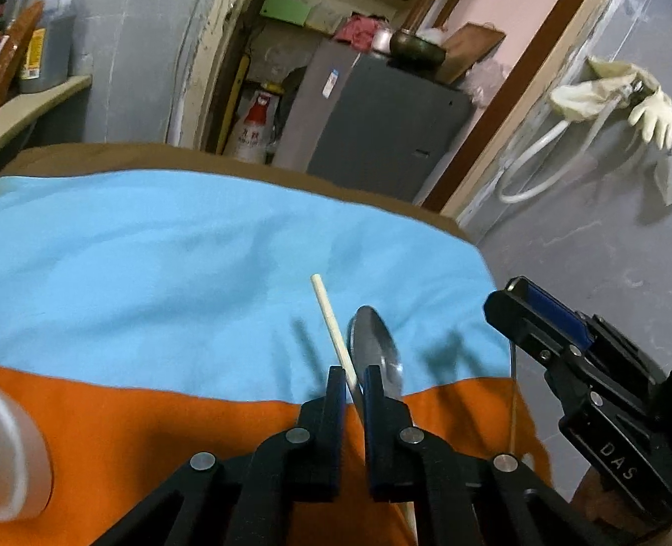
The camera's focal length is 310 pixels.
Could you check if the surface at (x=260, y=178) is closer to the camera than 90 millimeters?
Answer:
no
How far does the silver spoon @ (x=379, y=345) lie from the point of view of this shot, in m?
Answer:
0.171 meters
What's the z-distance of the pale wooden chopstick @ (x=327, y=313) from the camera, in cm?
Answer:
13.6 centimeters
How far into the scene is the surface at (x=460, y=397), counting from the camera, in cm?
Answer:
18.5 centimeters
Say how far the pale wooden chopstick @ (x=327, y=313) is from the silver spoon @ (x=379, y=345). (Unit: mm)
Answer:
51 millimeters
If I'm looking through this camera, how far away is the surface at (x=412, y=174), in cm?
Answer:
113.9 centimeters
